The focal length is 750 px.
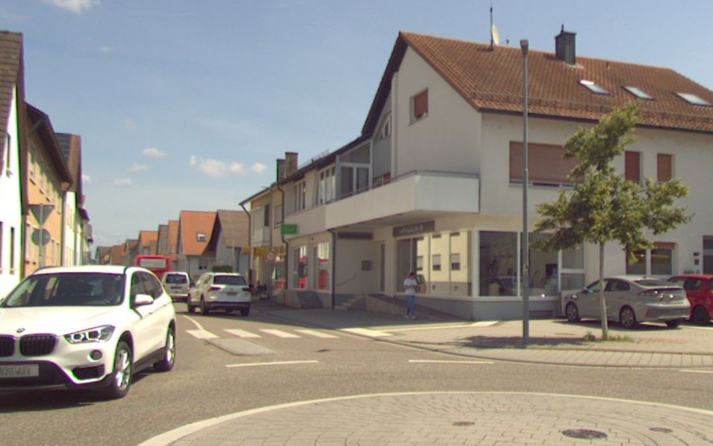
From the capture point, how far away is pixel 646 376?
1088cm

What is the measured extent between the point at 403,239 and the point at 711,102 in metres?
13.8

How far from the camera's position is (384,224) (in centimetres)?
2978

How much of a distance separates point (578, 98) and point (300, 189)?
64.6 ft

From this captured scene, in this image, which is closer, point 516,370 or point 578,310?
point 516,370

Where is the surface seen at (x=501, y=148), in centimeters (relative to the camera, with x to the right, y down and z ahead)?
(476, -236, 2415)

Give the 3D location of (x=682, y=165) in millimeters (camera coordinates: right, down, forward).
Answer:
(11874, -2027, 26225)

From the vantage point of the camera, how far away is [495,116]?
79.3ft

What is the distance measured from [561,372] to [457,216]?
14.2 metres

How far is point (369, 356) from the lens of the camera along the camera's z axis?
14182 millimetres

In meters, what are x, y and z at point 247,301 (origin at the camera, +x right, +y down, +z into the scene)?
(-4.06, 2.93, 28.78)

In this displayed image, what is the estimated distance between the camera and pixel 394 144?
31556 millimetres

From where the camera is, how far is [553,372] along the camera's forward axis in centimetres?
1163

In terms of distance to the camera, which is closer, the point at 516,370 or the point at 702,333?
the point at 516,370

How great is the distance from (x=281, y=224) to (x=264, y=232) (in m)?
5.59

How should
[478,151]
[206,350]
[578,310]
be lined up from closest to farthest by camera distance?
[206,350] → [578,310] → [478,151]

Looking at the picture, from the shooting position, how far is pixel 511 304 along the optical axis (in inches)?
969

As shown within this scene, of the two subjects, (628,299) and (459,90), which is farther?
(459,90)

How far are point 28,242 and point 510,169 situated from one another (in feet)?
58.6

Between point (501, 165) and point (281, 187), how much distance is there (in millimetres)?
20419

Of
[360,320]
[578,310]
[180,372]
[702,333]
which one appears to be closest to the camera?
[180,372]

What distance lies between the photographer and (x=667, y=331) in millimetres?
19725

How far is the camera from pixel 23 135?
23991 millimetres
